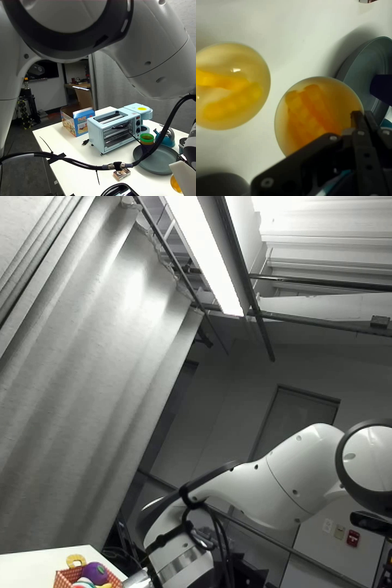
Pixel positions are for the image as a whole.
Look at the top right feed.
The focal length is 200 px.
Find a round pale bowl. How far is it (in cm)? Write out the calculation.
Location: (346, 99)
Opposite edges: (274, 126), (355, 93)
Apparent size = √((355 - 274)² + (126 - 93)²) = 87 px
Physical size ≈ 7.5 cm
Distance = focal length × physical size / apparent size = 200 × 7.5 / 87 = 17.2 cm
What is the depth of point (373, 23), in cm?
40.7
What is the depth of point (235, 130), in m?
0.245
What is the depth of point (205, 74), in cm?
16.3
